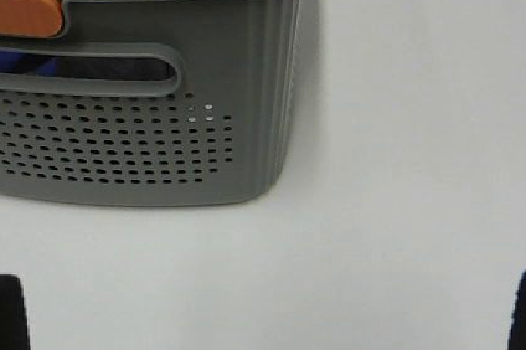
you're the gripper. is the grey basket at (125, 139) less than 0.2 metres from your fingertips? True or false? -> False.
